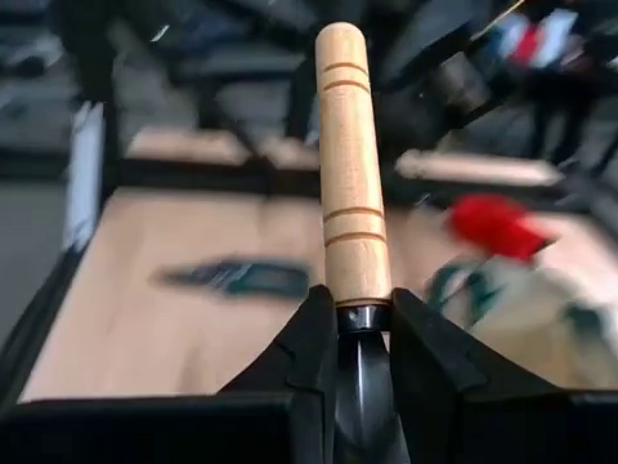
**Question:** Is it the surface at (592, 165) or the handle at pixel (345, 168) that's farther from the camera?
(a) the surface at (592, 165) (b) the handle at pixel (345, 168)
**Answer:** a

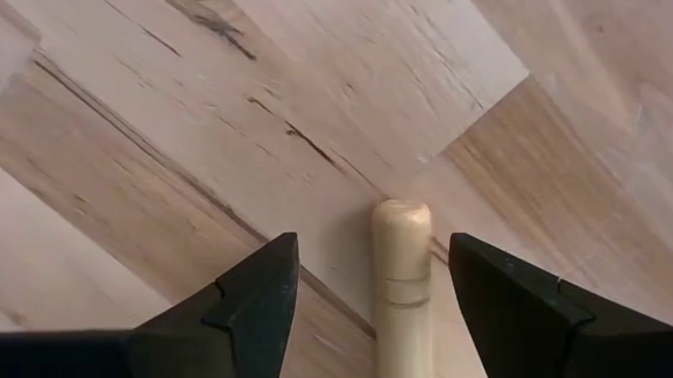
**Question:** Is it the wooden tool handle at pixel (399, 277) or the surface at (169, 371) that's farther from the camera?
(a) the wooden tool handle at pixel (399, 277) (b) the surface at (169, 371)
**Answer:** a

